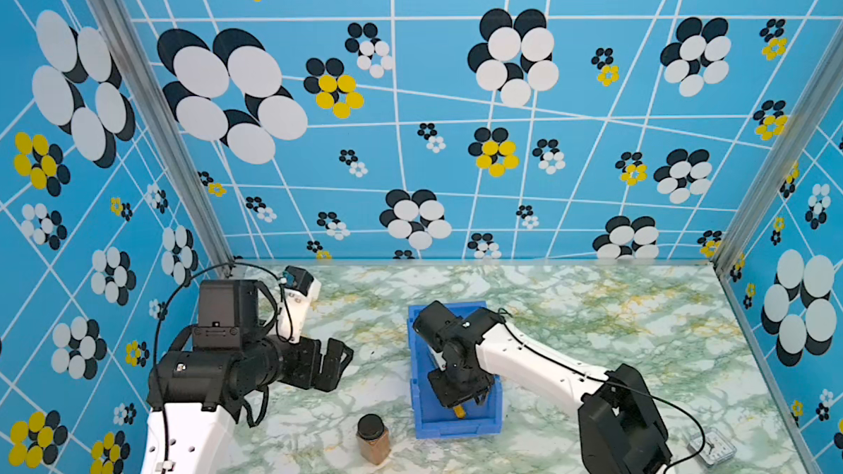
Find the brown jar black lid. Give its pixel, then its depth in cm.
(373, 436), 84.9 cm
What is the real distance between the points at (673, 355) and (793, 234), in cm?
32.2
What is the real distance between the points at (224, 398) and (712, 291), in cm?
106.8
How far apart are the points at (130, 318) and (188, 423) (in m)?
0.564
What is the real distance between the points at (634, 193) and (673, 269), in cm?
21.8
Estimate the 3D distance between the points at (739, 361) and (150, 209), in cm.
118.7
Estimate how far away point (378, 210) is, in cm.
117.2
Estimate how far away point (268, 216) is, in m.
1.172
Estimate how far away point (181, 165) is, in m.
1.028
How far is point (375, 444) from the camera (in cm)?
86.5
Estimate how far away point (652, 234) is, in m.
1.206
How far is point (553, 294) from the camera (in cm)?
117.0
